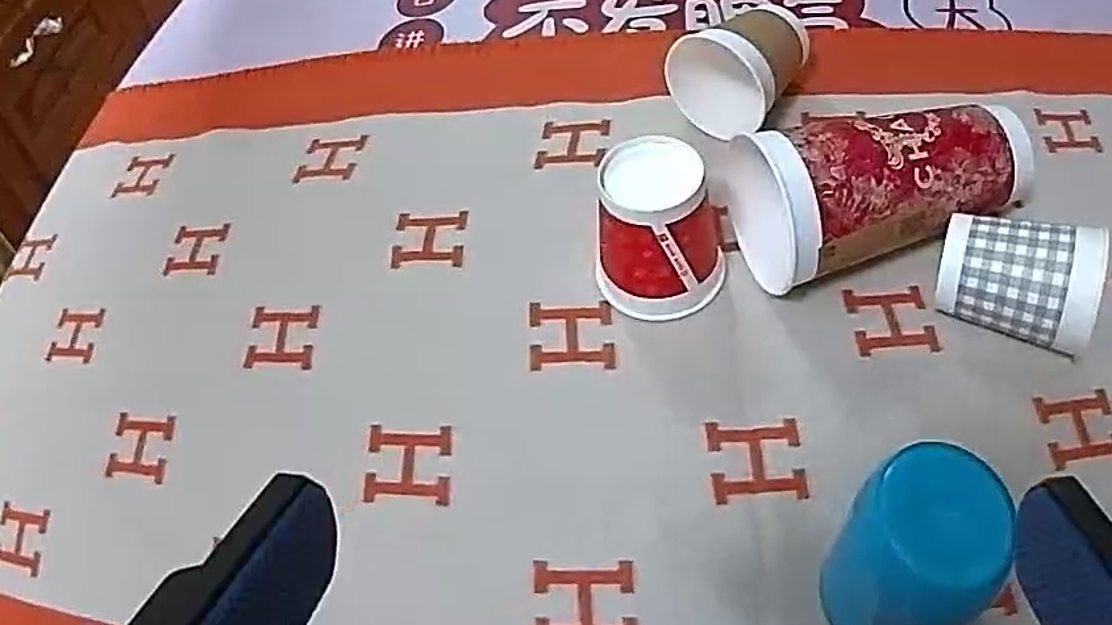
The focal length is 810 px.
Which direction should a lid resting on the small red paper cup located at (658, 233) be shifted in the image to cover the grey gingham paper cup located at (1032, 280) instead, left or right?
Right
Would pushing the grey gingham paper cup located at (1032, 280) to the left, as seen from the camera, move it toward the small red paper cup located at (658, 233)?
Yes
